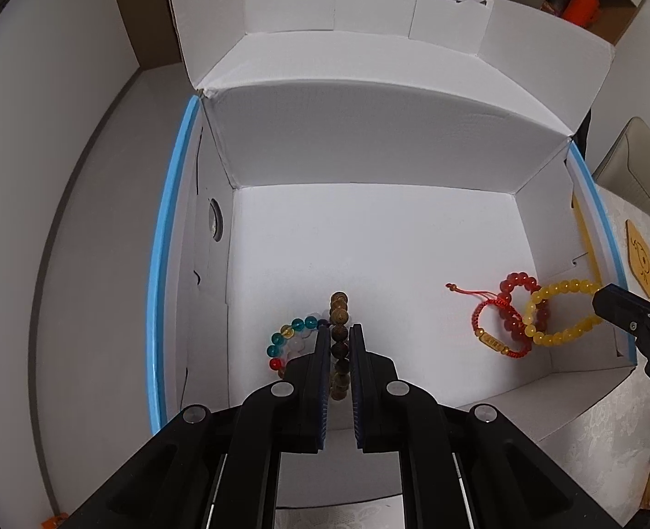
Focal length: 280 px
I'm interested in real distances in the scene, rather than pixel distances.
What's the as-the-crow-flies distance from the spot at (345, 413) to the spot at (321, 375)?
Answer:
0.142 meters
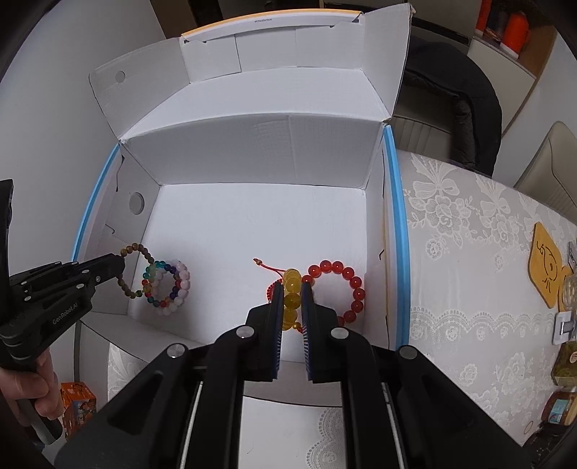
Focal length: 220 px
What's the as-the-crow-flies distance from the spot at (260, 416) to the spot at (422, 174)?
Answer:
0.397 meters
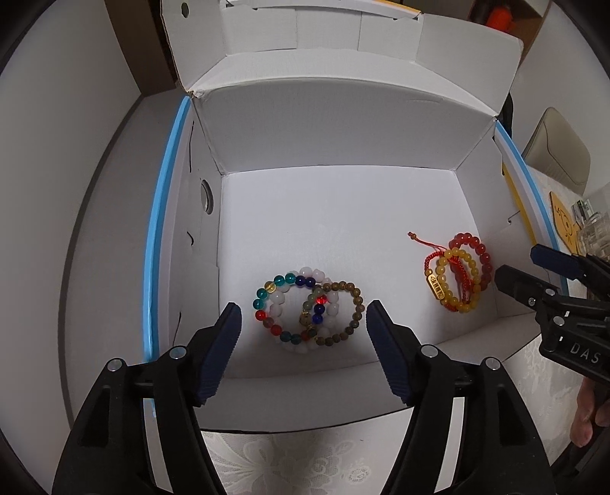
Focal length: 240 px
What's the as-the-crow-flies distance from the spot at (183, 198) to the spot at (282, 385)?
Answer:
0.154 meters
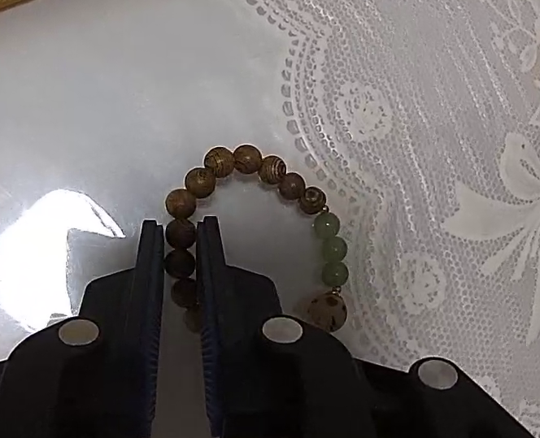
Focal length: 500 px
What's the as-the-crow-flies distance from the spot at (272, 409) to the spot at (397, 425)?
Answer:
0.022 meters
